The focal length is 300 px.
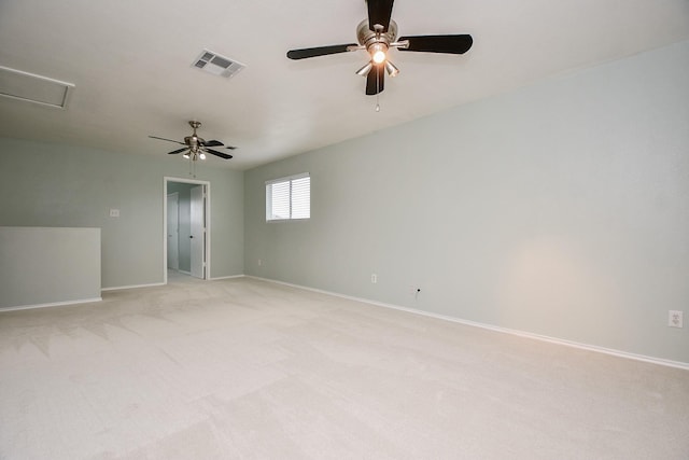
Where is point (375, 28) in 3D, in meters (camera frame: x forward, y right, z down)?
(1.80, 0.18, -1.20)

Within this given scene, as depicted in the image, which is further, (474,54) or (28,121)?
(28,121)

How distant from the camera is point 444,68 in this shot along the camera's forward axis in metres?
2.71

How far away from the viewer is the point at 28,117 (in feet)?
12.5

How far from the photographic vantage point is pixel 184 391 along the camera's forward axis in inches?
77.2

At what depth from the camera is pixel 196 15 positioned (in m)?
2.04

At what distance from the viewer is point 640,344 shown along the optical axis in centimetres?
248

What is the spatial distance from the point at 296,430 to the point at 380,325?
191 centimetres

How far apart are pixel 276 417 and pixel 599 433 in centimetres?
172

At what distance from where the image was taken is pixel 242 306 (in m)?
4.26

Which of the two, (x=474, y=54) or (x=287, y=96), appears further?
(x=287, y=96)

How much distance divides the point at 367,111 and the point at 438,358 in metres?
2.82

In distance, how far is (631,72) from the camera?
99.6 inches

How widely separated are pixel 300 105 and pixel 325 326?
99.8 inches

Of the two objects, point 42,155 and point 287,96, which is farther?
point 42,155

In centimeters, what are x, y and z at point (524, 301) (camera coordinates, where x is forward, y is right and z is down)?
(305, 182, 72)

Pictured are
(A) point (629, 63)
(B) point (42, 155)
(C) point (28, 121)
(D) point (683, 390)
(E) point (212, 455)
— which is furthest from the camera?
(B) point (42, 155)

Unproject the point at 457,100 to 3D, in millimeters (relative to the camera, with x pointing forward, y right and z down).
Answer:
(3385, 1262, -1449)

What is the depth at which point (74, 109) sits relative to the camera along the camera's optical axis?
11.7 feet

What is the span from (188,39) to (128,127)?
265 centimetres

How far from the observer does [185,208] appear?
25.2ft

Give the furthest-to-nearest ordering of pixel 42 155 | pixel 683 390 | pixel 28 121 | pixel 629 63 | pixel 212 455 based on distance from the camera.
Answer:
1. pixel 42 155
2. pixel 28 121
3. pixel 629 63
4. pixel 683 390
5. pixel 212 455

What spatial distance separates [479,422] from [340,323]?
1949mm
